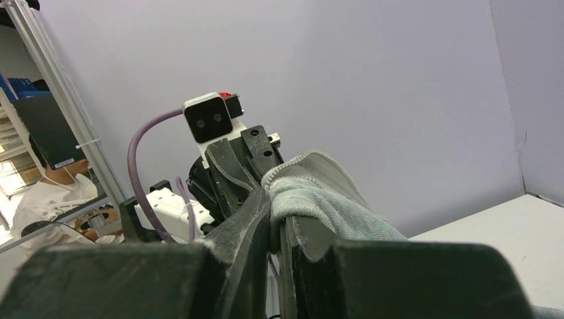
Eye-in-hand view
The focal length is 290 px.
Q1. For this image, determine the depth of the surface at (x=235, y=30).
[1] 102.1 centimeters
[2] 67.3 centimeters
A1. 2

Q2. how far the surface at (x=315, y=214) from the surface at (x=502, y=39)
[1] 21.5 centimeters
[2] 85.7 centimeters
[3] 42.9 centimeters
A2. 2

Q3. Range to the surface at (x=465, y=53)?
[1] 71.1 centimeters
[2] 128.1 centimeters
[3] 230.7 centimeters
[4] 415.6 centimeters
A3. 1

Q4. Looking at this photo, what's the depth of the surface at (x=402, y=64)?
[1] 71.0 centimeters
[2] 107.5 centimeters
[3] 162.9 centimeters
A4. 1

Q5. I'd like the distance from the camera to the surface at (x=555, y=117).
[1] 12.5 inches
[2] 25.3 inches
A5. 2

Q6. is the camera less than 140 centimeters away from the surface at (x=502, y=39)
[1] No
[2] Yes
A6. 2

